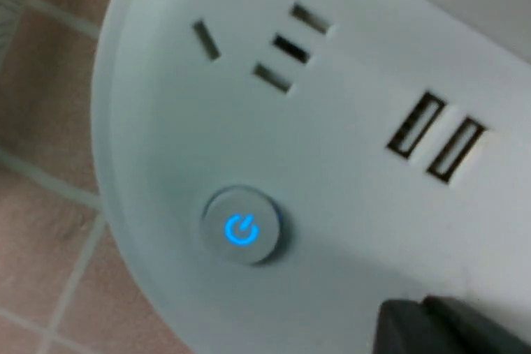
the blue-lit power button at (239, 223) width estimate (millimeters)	15
